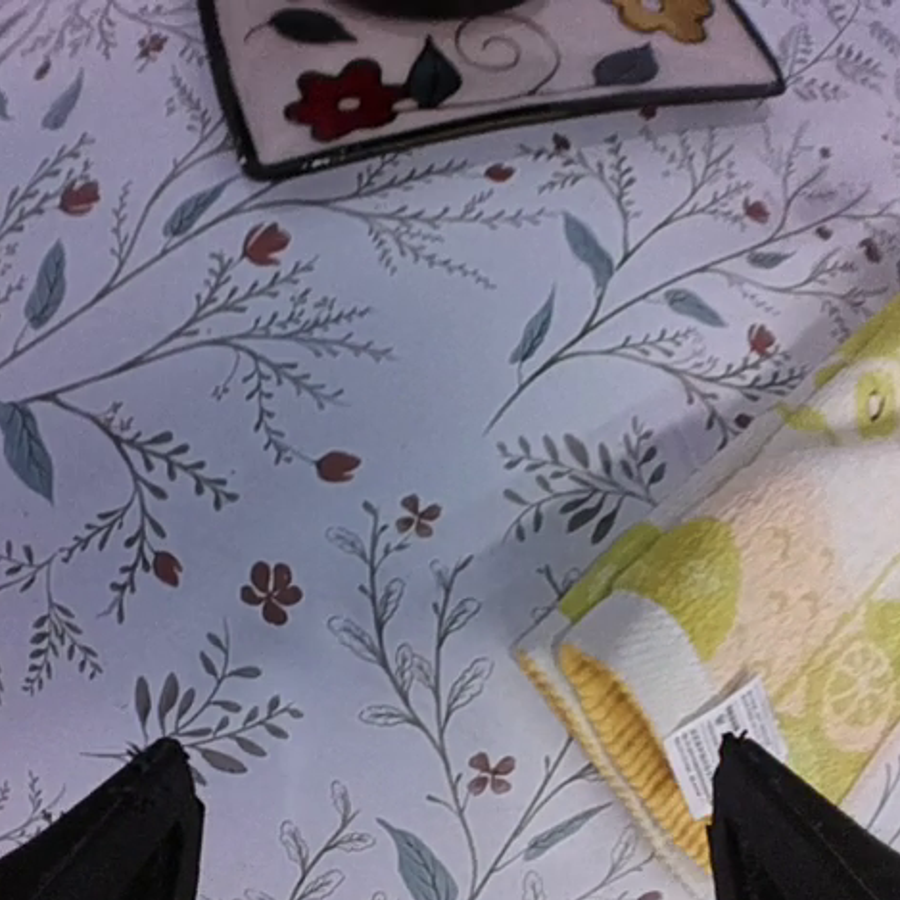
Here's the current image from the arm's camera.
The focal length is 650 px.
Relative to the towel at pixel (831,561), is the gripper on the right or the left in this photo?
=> Left.
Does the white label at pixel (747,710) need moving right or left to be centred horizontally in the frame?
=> Left.
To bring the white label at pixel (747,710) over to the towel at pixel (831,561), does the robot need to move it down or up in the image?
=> Up.
